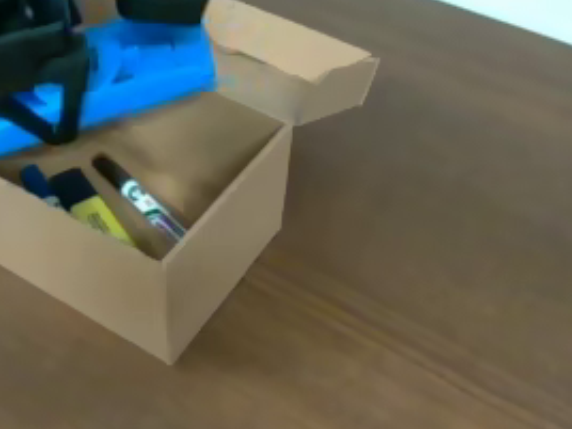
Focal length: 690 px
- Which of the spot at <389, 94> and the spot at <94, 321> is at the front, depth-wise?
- The spot at <94, 321>
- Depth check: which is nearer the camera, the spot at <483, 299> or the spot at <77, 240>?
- The spot at <77, 240>
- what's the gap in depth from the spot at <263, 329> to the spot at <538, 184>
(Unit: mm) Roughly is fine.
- 111mm
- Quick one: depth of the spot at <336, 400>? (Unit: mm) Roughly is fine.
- 418mm
